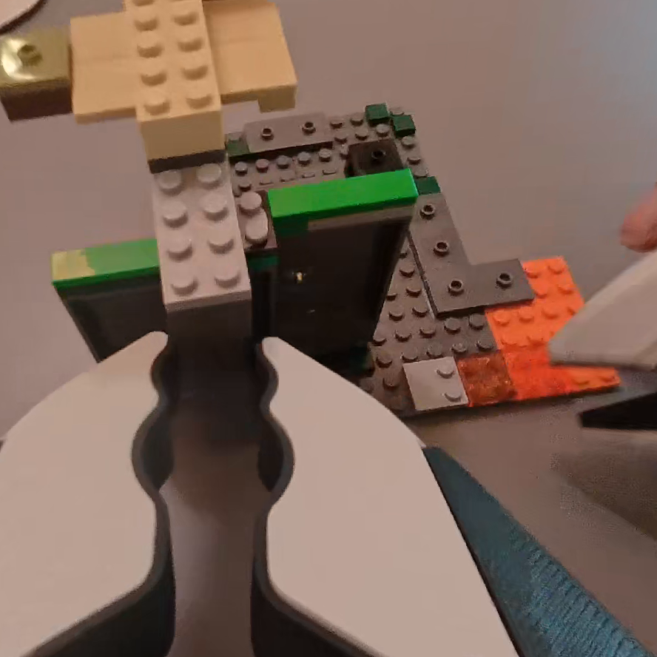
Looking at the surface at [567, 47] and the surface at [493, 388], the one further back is the surface at [567, 47].
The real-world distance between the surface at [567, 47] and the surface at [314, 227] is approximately 20.2 cm.
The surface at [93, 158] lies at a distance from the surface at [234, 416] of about 12.6 cm.
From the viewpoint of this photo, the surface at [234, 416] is 18.5 cm away.
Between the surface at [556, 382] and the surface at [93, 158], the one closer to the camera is the surface at [556, 382].
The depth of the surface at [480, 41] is 28.3 cm.
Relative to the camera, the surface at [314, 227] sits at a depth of 13.5 cm.
